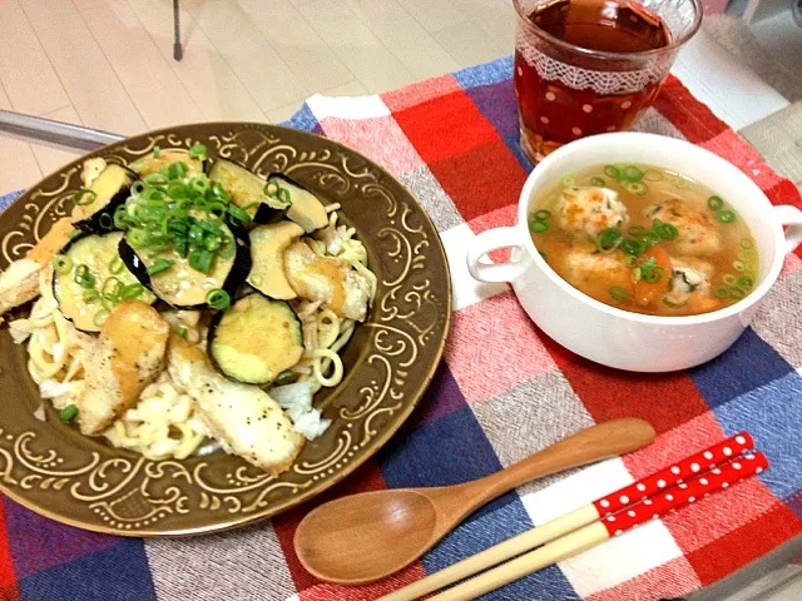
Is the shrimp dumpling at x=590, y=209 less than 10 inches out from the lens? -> no
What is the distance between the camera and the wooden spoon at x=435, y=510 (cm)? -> Maybe 53.4 centimeters.
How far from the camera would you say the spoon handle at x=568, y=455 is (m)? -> I'd say 0.548 meters.
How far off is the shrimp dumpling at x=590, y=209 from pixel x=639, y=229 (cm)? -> That's roughly 2.8 centimeters.
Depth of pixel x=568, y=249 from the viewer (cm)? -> Depth: 59.1 centimeters.
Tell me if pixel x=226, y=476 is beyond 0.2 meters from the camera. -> yes
